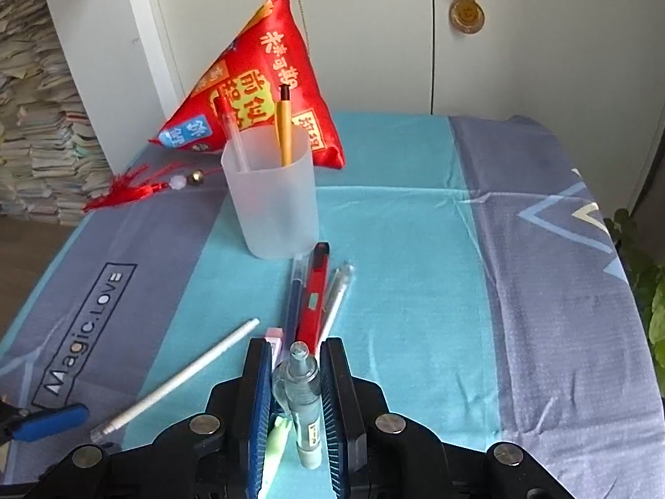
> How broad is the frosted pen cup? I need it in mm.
64 millimetres
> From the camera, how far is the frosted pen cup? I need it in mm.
287 millimetres
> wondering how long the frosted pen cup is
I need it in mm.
112 millimetres
